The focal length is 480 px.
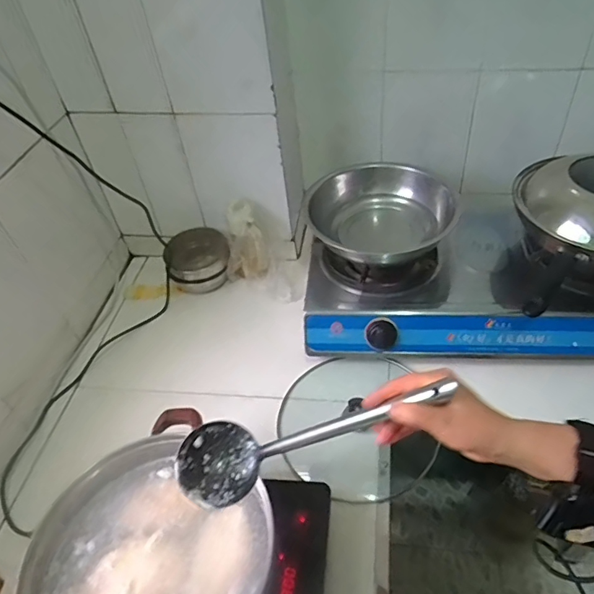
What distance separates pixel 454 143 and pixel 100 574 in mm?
1068

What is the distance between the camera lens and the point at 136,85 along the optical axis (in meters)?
0.936

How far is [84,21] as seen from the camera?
87.0cm

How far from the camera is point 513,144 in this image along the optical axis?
51.42 inches

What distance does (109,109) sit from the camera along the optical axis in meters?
0.973

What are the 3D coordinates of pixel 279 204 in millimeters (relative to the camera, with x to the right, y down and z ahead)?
(-35, -202, 1065)

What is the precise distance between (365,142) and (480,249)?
41.4cm

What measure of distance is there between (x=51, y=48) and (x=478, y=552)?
1539 millimetres

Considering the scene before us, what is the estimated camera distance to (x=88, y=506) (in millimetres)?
682

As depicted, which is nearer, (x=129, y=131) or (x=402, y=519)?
(x=129, y=131)

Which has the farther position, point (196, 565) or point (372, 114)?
point (372, 114)

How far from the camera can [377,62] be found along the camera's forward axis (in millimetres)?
1018

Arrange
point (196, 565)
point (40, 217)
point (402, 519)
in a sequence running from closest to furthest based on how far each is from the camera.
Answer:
1. point (196, 565)
2. point (40, 217)
3. point (402, 519)

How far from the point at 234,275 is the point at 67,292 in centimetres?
33.6

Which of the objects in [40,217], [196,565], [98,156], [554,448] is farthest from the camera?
[98,156]

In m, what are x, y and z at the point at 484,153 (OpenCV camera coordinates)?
(0.549, -0.417, 1.377)

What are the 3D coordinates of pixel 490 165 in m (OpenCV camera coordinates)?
(0.583, -0.393, 1.412)

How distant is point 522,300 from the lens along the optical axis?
0.911 metres

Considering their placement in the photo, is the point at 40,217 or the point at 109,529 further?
the point at 40,217

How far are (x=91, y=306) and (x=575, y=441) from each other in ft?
3.042

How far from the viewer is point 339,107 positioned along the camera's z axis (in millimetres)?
1134

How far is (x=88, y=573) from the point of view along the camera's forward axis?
2.043ft

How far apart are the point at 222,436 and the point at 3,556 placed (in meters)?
0.445
